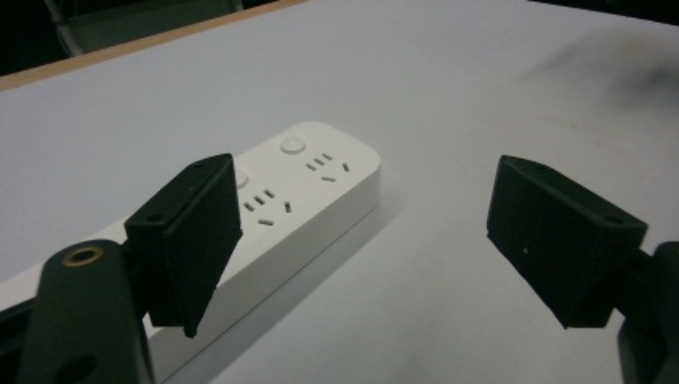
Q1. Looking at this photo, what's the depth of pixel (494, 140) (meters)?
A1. Approximately 0.266 meters.

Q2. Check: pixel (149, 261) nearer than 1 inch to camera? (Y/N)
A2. N.

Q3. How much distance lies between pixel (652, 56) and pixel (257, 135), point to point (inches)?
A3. They're about 16.5 inches apart.

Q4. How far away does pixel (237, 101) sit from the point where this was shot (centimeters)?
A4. 32.1 centimeters.

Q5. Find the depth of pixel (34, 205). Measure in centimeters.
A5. 22.5 centimeters or so.

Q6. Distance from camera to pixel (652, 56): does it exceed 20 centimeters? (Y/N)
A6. Y.

